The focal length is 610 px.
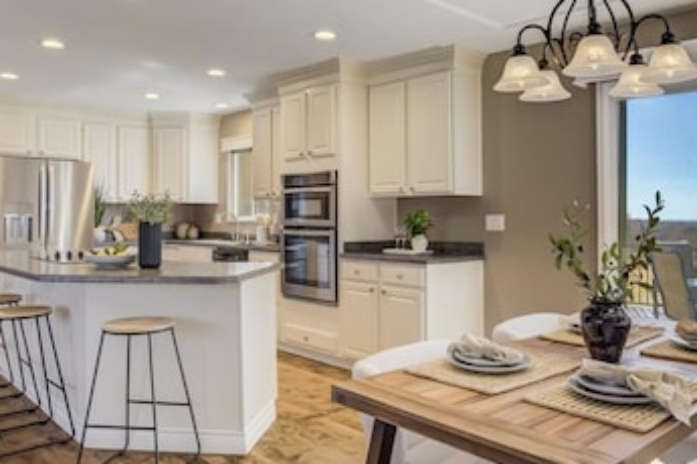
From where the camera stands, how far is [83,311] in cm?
328

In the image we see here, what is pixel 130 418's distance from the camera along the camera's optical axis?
129 inches

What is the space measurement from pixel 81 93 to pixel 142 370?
3740 millimetres

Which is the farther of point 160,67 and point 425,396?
point 160,67

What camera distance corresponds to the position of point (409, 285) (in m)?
4.24

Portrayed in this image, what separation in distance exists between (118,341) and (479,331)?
253 centimetres

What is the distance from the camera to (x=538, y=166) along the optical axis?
4110mm

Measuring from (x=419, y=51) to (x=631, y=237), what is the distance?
1967 millimetres

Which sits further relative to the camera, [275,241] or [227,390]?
[275,241]

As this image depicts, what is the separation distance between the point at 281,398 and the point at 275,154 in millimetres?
2384

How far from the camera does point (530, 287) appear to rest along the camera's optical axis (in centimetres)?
417

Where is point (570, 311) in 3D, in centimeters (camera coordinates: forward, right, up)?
(392, 148, -53)

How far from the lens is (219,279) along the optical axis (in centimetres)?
304

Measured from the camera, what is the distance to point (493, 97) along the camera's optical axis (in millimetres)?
4398

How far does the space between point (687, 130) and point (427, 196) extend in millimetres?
1984

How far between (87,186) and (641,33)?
525 centimetres

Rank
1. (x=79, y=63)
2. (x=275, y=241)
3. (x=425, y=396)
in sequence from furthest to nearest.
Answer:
1. (x=275, y=241)
2. (x=79, y=63)
3. (x=425, y=396)

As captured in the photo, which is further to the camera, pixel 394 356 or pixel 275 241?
pixel 275 241

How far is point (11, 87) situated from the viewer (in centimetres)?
579

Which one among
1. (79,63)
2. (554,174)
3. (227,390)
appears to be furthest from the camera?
(79,63)

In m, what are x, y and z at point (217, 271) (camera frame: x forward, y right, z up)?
(3.24, -0.68, -0.20)

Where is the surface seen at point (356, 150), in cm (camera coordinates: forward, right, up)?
(485, 8, 66)

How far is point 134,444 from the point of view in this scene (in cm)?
328
